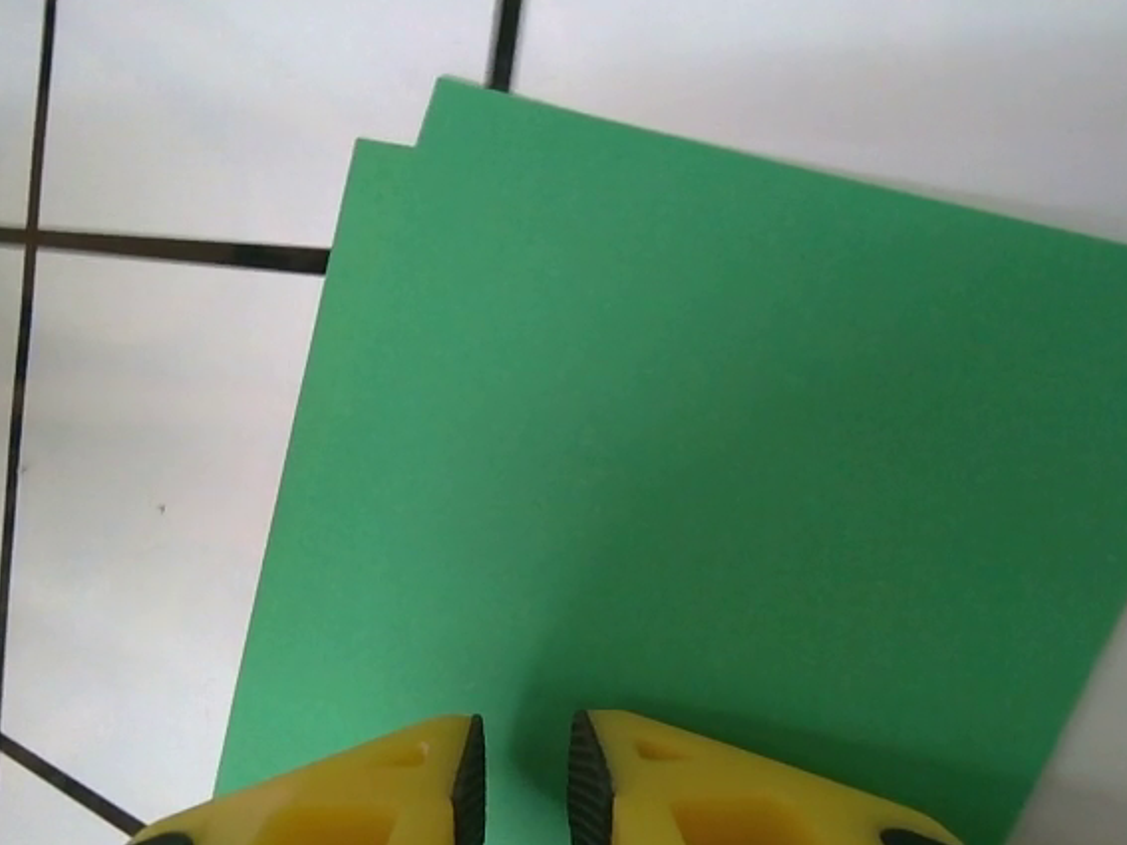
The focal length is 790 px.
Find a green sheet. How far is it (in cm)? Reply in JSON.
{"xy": [744, 450], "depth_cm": 8.3}
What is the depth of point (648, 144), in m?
0.088
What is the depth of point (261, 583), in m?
0.120
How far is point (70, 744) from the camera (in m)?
0.146
